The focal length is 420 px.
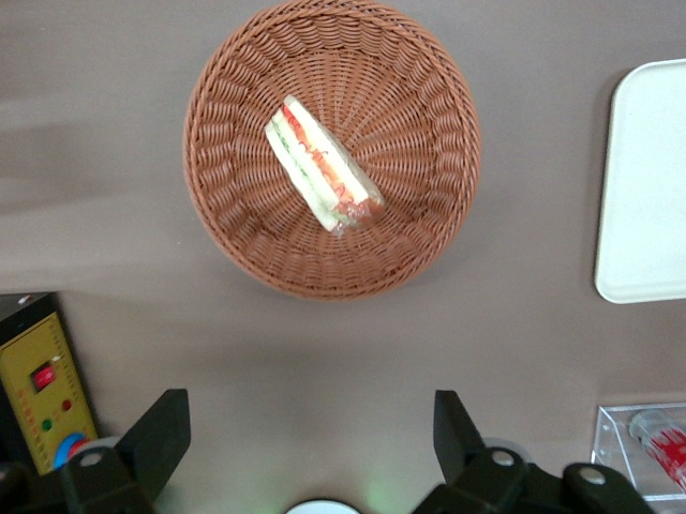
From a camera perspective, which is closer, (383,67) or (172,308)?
(383,67)

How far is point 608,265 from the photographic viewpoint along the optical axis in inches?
19.42

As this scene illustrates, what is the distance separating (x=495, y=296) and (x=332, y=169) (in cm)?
27.6

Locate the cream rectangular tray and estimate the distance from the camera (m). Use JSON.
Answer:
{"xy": [647, 182], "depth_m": 0.460}

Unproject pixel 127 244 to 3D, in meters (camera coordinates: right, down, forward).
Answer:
(-0.265, -0.022, 0.502)

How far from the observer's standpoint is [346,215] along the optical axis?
0.350 meters

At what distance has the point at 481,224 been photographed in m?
0.483

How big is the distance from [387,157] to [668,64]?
298 mm

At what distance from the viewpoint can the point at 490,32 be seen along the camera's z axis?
1.368 ft

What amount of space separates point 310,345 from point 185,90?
33.3 centimetres

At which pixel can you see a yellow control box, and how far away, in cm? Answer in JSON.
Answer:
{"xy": [48, 391], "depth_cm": 49.6}

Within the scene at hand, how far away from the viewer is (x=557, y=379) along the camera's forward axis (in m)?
0.550

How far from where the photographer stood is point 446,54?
1.220ft

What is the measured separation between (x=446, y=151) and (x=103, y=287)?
0.445 meters

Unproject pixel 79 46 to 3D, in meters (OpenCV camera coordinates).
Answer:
(-0.277, -0.225, 0.430)

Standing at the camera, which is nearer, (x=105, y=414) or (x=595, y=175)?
(x=595, y=175)

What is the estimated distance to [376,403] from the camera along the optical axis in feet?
1.866

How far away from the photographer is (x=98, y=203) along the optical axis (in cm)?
48.6

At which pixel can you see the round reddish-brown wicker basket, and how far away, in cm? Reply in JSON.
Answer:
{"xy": [429, 215], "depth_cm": 45.0}

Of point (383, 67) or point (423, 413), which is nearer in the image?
point (383, 67)
